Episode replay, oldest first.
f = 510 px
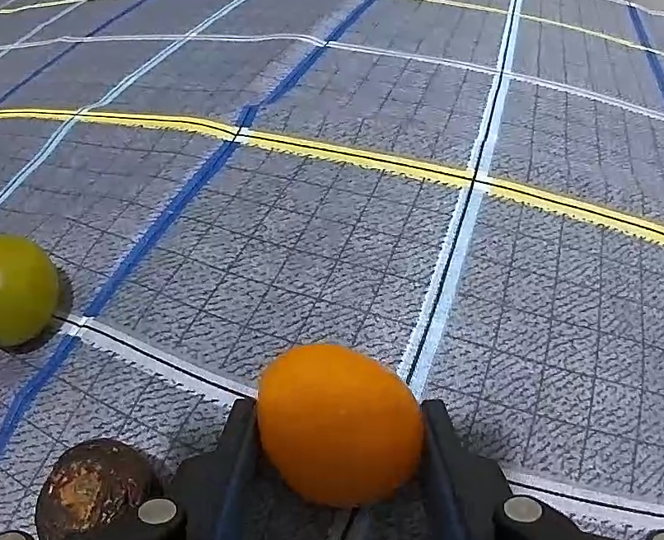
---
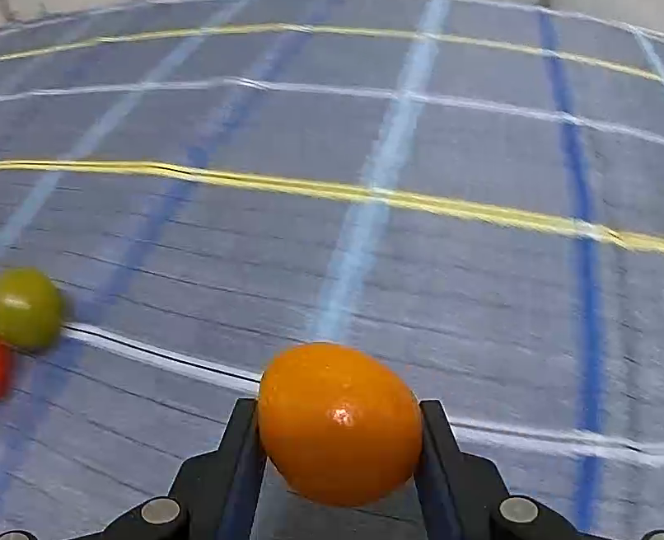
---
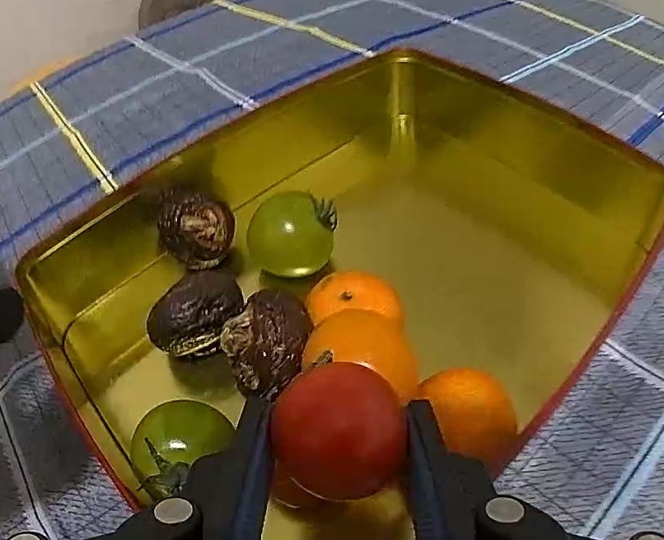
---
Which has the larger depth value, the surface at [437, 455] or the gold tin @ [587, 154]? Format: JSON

{"value": "gold tin @ [587, 154]"}

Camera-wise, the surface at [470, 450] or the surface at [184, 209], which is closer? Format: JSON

{"value": "surface at [470, 450]"}

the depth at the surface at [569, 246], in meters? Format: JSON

{"value_m": 0.222}

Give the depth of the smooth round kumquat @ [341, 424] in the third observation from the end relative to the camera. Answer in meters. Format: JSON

{"value_m": 0.095}

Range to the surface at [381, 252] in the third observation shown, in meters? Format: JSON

{"value_m": 0.229}

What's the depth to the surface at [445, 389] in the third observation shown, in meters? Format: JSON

{"value_m": 0.143}

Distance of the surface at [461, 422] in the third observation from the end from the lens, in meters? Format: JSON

{"value_m": 0.126}

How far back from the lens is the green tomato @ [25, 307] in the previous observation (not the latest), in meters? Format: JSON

{"value_m": 0.181}

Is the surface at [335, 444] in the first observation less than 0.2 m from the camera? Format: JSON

{"value": true}

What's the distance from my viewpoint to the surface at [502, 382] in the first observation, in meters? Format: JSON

{"value_m": 0.133}

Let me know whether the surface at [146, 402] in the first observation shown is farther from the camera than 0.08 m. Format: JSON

{"value": true}

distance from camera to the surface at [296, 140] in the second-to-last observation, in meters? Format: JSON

{"value_m": 0.286}

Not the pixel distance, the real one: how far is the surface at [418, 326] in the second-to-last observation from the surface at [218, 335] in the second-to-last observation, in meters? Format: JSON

{"value_m": 0.079}

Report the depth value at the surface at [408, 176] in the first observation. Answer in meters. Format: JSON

{"value_m": 0.193}

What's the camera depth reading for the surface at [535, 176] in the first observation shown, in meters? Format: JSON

{"value_m": 0.191}

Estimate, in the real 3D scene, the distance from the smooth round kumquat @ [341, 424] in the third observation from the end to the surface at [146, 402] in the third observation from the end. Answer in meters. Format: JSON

{"value_m": 0.067}

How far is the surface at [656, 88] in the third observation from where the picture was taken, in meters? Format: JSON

{"value_m": 0.330}

